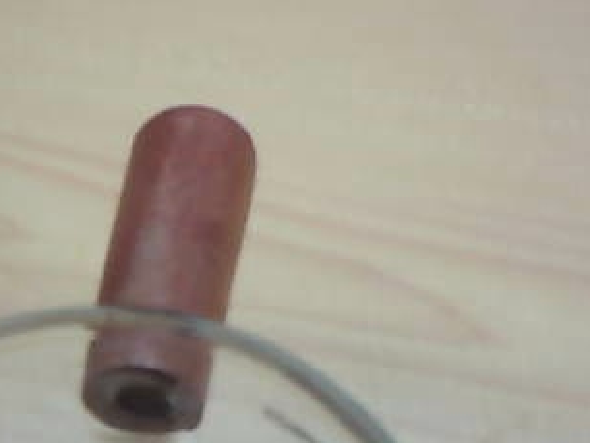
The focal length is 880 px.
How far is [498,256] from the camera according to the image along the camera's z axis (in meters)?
0.212

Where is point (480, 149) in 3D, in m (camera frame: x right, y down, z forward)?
(0.049, -0.019, 0.243)

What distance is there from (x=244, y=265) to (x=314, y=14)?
123 millimetres

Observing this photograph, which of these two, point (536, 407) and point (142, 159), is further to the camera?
point (536, 407)

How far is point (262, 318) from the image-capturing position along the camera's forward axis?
0.194 meters

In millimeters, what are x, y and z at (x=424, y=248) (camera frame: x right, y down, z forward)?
(31, 7, 213)

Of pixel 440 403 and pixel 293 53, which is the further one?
pixel 293 53

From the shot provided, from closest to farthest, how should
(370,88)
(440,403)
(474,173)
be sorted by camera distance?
(440,403) → (474,173) → (370,88)

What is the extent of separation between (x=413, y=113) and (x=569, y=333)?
0.282ft

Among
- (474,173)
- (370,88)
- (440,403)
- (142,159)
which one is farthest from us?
(370,88)

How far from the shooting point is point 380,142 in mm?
245

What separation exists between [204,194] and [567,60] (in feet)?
0.648

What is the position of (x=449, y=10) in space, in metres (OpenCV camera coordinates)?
(0.051, -0.070, 0.302)

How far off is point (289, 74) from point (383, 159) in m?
0.049

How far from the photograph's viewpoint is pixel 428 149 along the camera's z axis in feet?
0.797

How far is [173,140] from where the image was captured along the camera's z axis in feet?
0.378

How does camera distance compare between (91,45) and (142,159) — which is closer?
(142,159)

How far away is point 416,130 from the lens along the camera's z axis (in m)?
0.250

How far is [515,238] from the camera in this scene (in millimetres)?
216

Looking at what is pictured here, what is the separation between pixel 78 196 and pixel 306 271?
6.4cm

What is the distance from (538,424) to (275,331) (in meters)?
0.056

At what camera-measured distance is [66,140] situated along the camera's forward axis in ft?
0.792

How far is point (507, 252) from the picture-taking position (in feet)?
0.698
